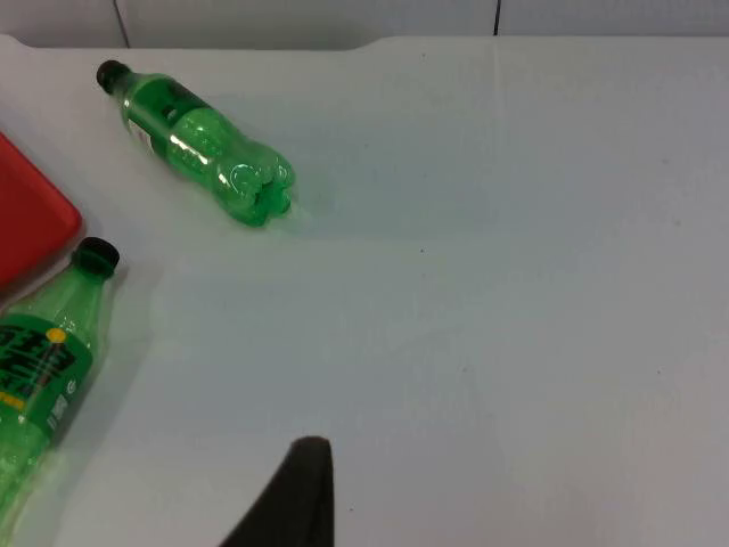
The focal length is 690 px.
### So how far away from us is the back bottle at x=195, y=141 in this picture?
Its depth is about 54.2 cm.

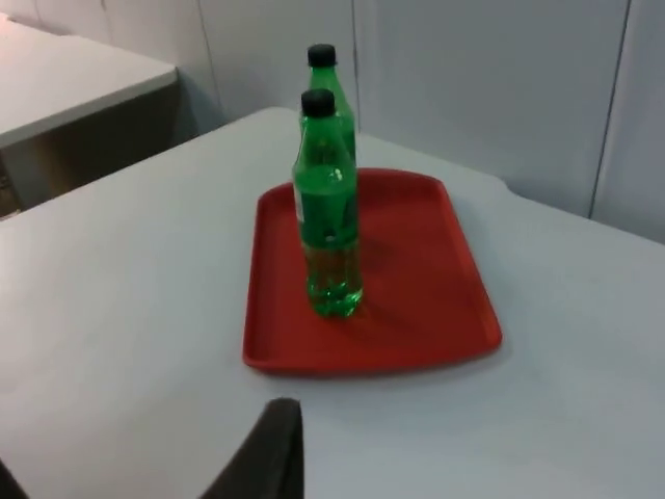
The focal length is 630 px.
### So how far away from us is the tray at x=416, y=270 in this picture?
Its depth is about 72.9 cm.

